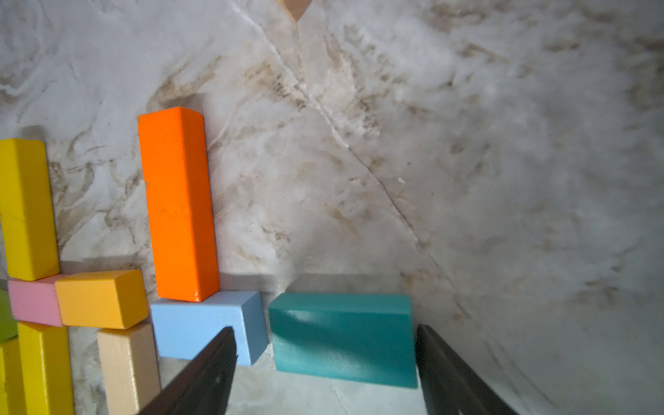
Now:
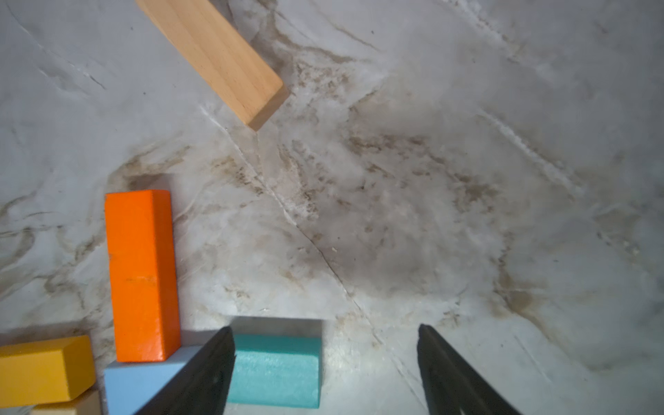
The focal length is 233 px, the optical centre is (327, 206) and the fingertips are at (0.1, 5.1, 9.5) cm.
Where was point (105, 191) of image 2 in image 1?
[139, 114]
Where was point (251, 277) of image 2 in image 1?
[292, 217]
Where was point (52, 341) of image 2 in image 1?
[111, 272]
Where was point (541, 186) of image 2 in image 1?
out of view
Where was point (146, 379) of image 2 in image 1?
[186, 319]
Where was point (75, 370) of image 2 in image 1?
[127, 301]
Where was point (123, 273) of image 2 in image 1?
[158, 203]
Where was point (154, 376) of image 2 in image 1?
[193, 316]
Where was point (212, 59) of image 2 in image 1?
out of view
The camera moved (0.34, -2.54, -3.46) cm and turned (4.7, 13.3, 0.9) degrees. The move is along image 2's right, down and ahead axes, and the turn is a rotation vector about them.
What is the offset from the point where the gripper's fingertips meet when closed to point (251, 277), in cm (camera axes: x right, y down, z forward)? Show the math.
Match in image 1: (292, 217)
Lens distortion: small, but non-square pixels can throw off triangulation
Estimated depth ≈ 13.8 cm
Right of the camera ≈ -4.5 cm
Down from the camera ≈ 4.0 cm
From the fingertips = (right, down, depth) − fingertips = (-4.5, 4.0, 13.8) − (0.1, 5.1, 9.5) = (-4.6, -1.1, 4.3) cm
Would the fingertips close on that exact spot? no
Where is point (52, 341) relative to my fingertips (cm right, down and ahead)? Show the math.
Match in image 1: (111, 272)
Lens distortion: small
With the camera's turn undone = (111, 272) rotated by (-4.7, -13.3, -0.9) degrees = (-30, 324)
Disparity in x = -30 − 52 = -82 px
Pixels from centre = -30 − 327 = -357 px
Depth = (focal length × move right − pixels from centre × move ahead) / disparity = (233 × 0.34 − (-357) × (-3.46)) / (-82) = (79.22 − 1235.22) / (-82) = -1156 / (-82) = 14.1 cm
Right of the camera ≈ -16.7 cm
Down from the camera ≈ 7.7 cm
From the fingertips = (right, down, depth) − fingertips = (-16.7, 7.7, 14.1) − (0.1, 5.1, 9.5) = (-16.8, 2.6, 4.6) cm
Would the fingertips close on that exact spot? no
